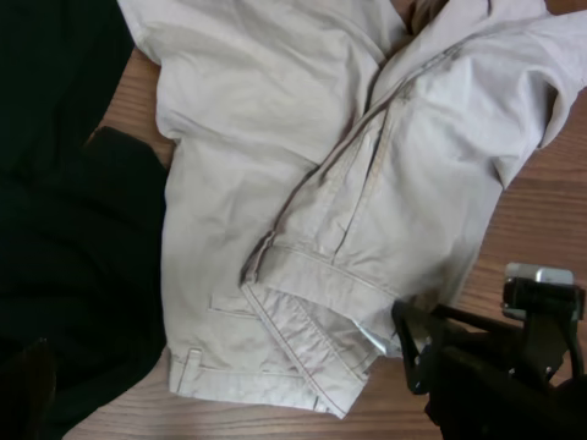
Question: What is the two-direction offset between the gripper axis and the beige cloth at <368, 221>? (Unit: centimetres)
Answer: 11.0 cm to the right, 8.7 cm down.

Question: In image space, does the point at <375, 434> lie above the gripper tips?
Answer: No.

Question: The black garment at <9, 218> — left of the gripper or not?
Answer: Yes.

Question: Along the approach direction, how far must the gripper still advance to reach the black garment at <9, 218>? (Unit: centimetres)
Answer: 23.5 cm.

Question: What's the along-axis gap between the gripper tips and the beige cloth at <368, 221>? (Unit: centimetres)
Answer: 25.2 cm.

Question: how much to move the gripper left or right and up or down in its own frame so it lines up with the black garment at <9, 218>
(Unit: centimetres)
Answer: 20.4 cm to the left, 7.5 cm down.

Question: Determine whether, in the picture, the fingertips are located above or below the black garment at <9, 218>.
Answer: Below.

